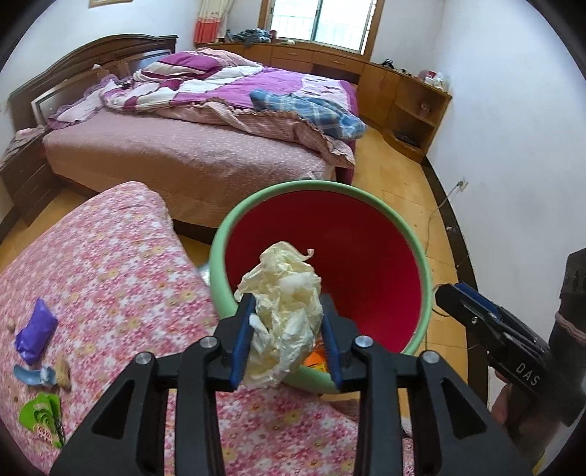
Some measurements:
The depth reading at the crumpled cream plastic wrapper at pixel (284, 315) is ten centimetres.
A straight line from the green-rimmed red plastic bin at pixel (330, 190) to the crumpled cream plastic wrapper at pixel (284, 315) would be twenty-two centimetres long.
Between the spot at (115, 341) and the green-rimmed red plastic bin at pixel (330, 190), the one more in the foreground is the spot at (115, 341).
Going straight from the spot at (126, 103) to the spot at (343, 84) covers one hundred fifty-three centimetres.
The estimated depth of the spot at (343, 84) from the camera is one hundred forty-two centimetres.
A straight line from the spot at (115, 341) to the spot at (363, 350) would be twenty-one centimetres long.
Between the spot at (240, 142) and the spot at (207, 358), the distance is sixty-four centimetres.
